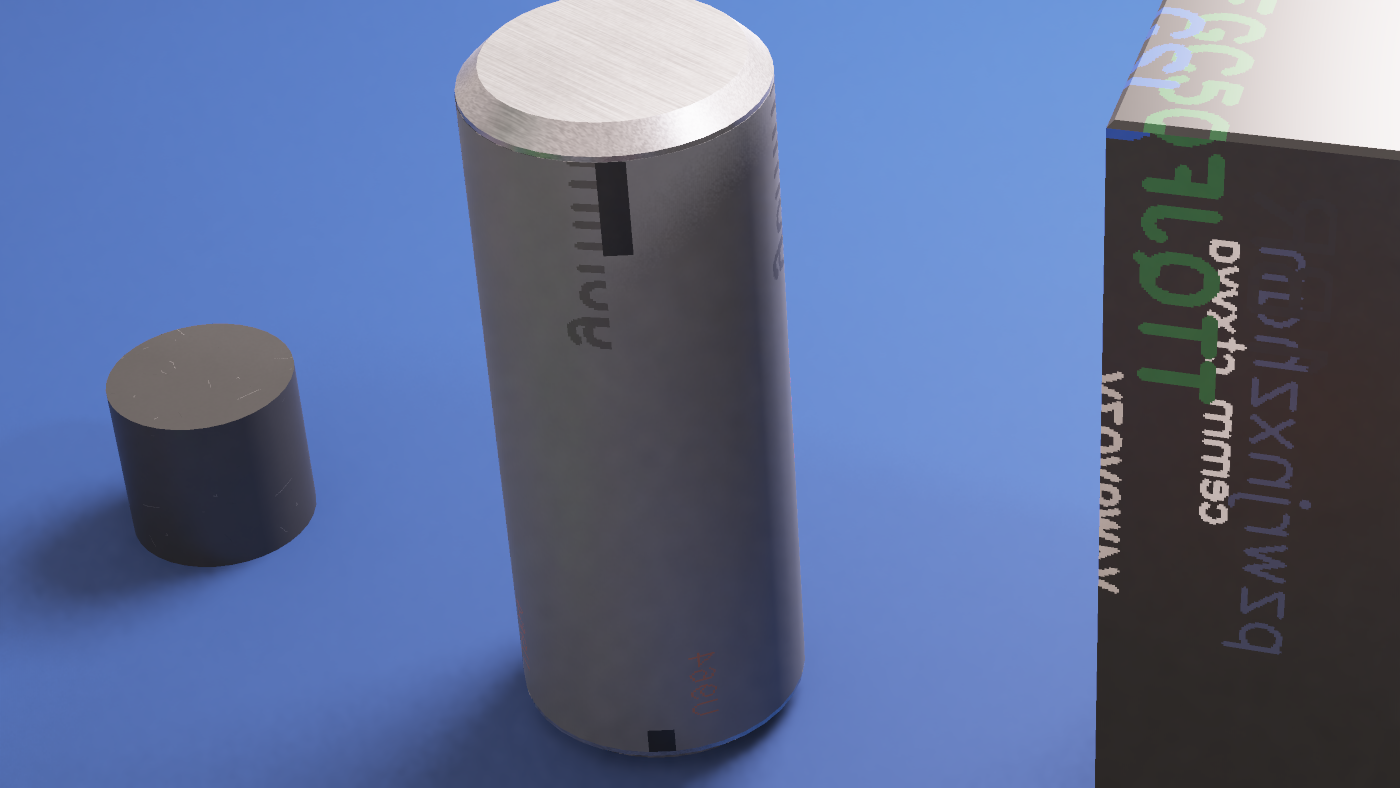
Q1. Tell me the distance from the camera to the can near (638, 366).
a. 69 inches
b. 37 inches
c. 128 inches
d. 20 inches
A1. d. 20 inches

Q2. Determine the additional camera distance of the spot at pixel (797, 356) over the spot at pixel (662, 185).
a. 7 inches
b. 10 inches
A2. a. 7 inches

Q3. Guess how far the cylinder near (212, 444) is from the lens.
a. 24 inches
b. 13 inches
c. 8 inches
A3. a. 24 inches

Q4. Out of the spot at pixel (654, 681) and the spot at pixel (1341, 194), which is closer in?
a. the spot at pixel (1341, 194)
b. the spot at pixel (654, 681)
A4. a. the spot at pixel (1341, 194)

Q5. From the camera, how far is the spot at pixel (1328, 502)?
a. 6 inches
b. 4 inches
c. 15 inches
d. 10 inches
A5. c. 15 inches

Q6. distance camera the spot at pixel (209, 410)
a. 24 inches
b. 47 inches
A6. a. 24 inches

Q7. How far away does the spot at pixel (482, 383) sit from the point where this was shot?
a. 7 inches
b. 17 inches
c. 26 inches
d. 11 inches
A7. c. 26 inches

